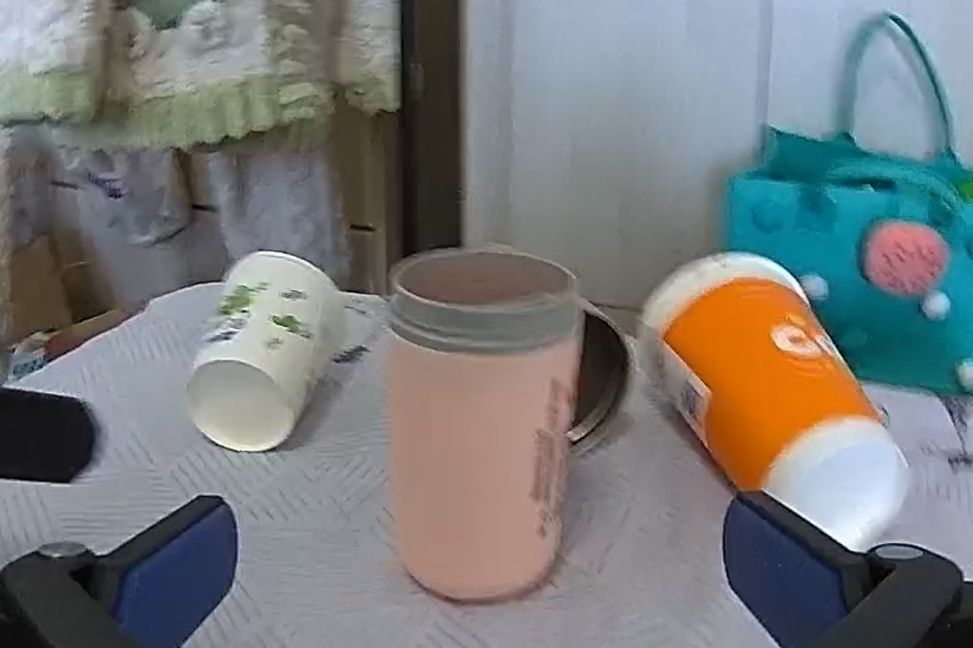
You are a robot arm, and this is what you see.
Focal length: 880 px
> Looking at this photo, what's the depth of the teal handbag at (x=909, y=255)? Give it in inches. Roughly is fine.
~29 inches.
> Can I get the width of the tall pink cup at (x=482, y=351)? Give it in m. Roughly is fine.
~0.06 metres.
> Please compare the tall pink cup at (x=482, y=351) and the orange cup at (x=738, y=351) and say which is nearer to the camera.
The tall pink cup.
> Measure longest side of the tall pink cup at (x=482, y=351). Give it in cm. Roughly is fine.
~12 centimetres.
